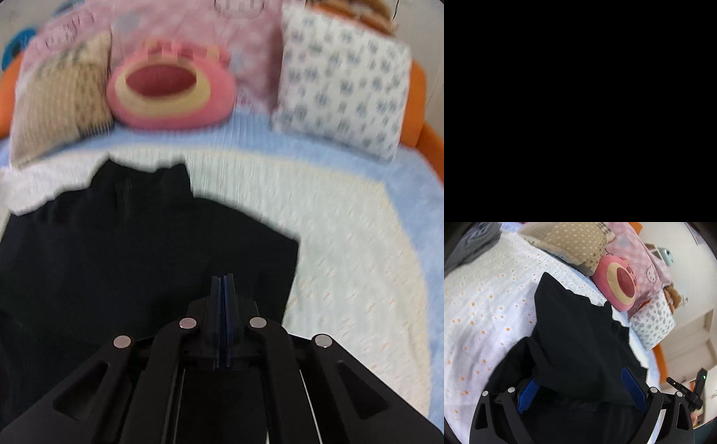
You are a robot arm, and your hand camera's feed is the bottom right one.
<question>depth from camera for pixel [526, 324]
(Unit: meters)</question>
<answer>Close to 0.147 m.</answer>
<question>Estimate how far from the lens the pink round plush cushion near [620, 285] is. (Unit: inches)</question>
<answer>That's 17.1 in.</answer>
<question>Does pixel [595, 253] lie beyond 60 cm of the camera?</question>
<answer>Nope.</answer>
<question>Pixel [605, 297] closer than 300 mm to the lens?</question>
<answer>Nope.</answer>
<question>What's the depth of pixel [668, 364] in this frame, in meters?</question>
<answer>I'd say 1.844 m.</answer>
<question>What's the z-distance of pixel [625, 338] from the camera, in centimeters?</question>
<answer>Its depth is about 38.5 cm.</answer>
